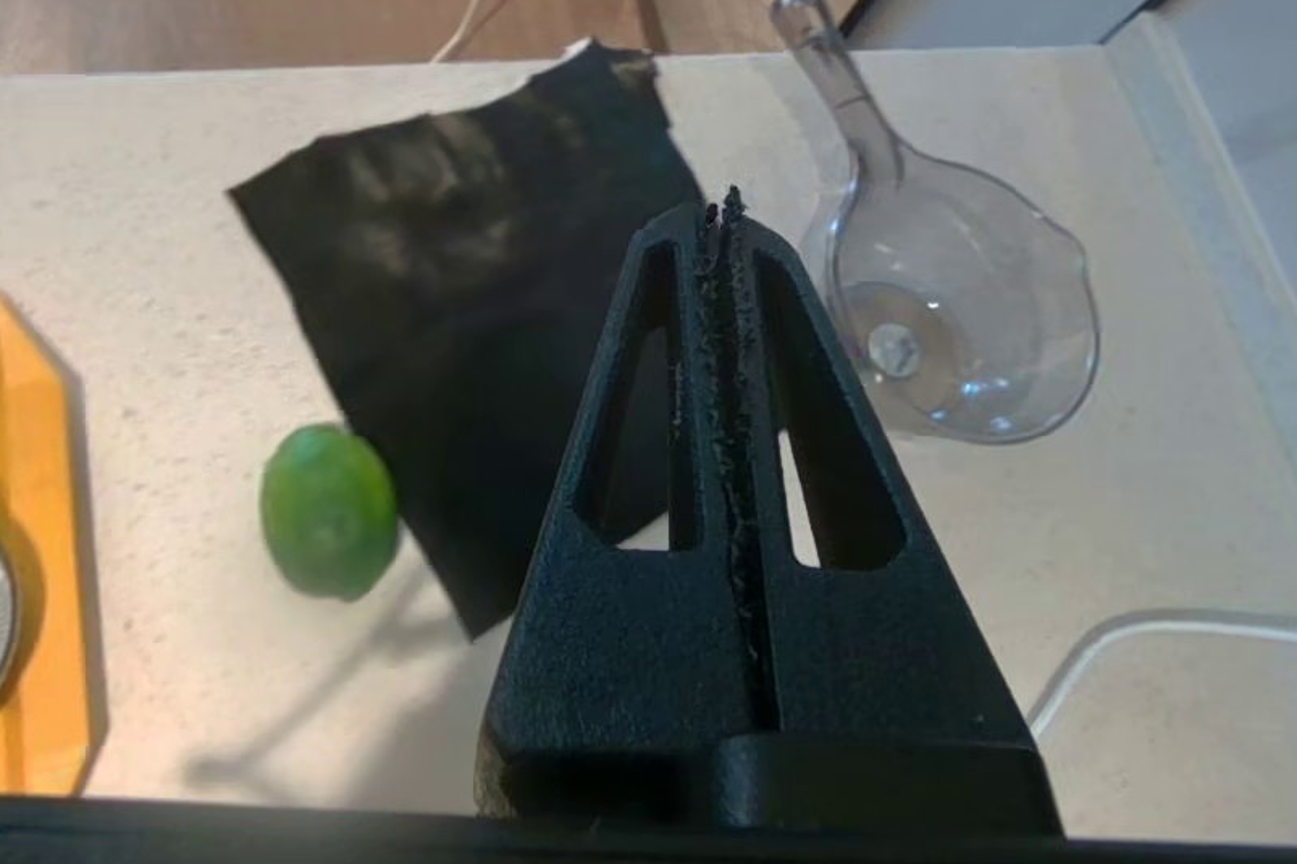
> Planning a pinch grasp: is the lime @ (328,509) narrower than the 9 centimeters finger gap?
yes
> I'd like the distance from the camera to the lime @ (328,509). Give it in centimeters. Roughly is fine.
46 centimeters
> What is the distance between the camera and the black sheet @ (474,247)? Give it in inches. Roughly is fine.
23 inches
